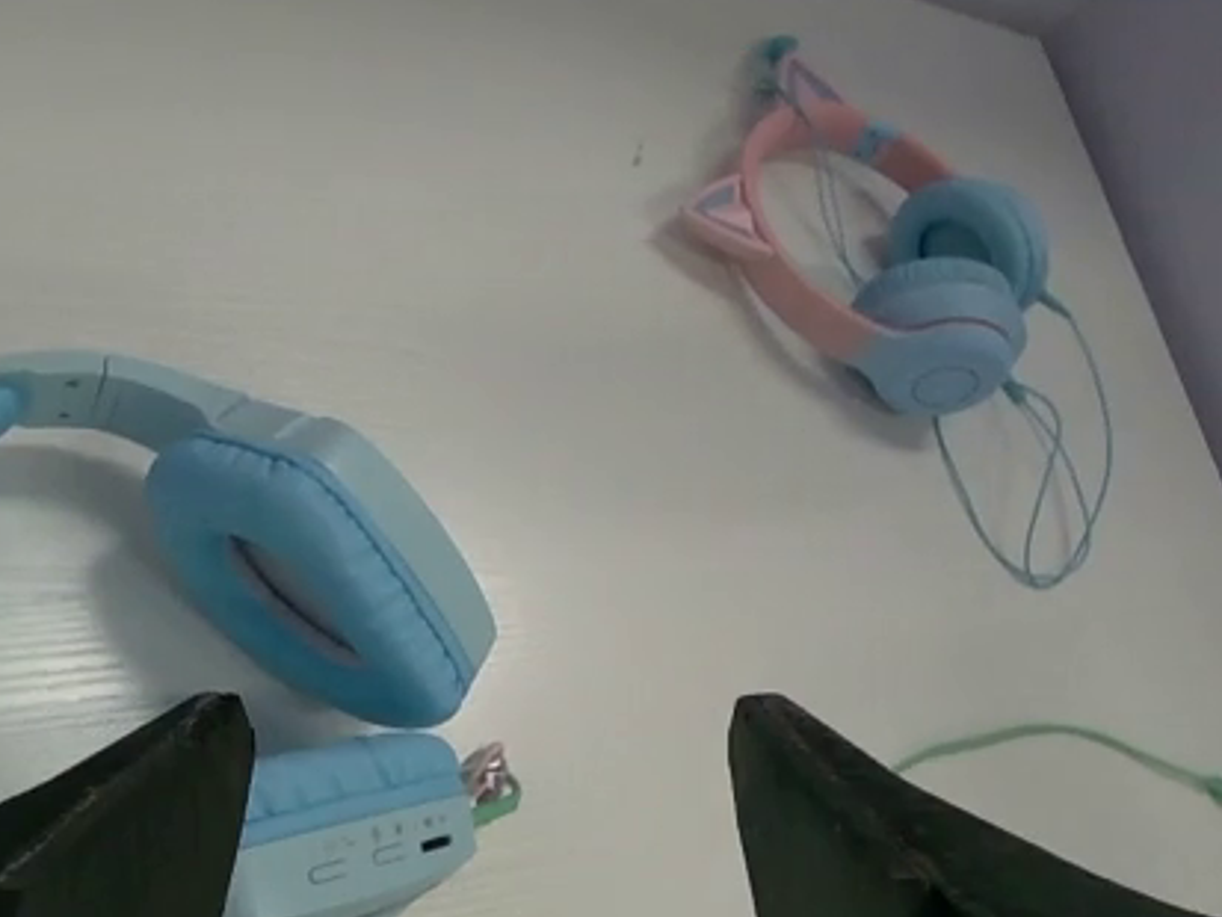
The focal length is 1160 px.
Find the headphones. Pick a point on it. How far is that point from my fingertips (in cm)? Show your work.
Where the fingertips would meet: at (483, 714), depth ≈ 14.9 cm
Headphones: at (930, 332), depth ≈ 57.2 cm
Forward = object depth - fingertip depth = 57.2 - 14.9 = 42.3 cm
Right of the fingertips ≈ 20.5 cm
Down from the fingertips ≈ -14.2 cm
Distance = sqrt(forward^2 + right^2 + down^2) = sqrt(42.3^2 + 20.5^2 + (-14.2)^2) = 49.1 cm
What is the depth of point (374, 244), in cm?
49.0
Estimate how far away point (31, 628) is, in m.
0.366
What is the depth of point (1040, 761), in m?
0.593
